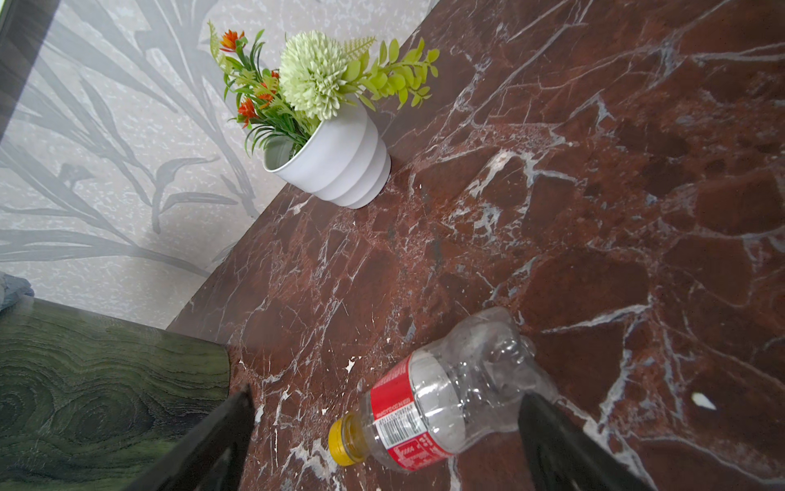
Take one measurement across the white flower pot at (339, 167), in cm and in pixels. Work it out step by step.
Actual size ≈ 11.3 cm
Edge pixels: (293, 184), (382, 141)
Apparent size = √((382 − 293)² + (184 − 141)²) = 99 px
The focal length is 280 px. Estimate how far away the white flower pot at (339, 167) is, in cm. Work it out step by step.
Distance from the camera = focal length × actual size / apparent size = 280 × 11.3 / 99 = 32.0 cm
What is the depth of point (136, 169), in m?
0.488
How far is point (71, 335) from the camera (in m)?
0.308
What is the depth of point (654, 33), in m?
0.214
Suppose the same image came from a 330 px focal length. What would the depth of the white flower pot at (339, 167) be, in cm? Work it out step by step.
Distance from the camera = focal length × actual size / apparent size = 330 × 11.3 / 99 = 37.7 cm
